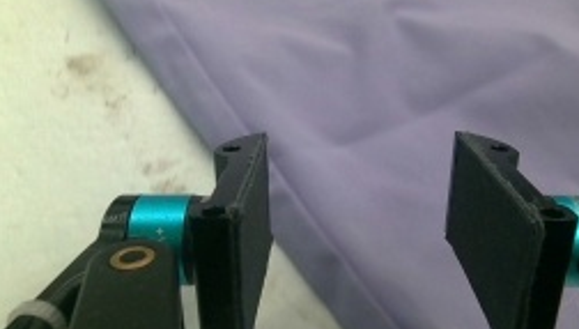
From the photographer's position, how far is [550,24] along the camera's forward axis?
0.641 ft

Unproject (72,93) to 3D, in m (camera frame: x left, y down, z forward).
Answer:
(0.061, -0.020, 0.144)

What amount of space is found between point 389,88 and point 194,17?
0.223ft

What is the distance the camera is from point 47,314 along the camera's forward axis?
6.7 centimetres

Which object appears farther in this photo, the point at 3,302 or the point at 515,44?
the point at 515,44

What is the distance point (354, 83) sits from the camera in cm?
16.3

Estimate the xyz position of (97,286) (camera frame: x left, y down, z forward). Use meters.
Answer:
(0.024, 0.015, 0.064)

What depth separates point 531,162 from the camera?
15.9 centimetres

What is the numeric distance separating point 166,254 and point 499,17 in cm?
17.3

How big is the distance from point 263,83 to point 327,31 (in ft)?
0.13

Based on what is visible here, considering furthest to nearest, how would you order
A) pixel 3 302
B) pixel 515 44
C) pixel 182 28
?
pixel 515 44
pixel 182 28
pixel 3 302

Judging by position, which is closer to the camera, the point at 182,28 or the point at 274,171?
the point at 274,171

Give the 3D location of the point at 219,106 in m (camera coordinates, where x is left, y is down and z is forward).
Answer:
(0.019, -0.016, 0.139)

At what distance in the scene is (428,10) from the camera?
0.19 metres

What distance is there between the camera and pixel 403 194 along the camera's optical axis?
0.437ft

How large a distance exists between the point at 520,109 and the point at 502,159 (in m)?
0.09

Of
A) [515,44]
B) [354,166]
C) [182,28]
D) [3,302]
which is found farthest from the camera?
[515,44]

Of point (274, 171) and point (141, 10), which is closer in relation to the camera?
point (274, 171)

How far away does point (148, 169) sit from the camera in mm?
133

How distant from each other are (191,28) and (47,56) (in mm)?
43

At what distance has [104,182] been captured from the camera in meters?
0.13

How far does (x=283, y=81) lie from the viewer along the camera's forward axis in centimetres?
15.7
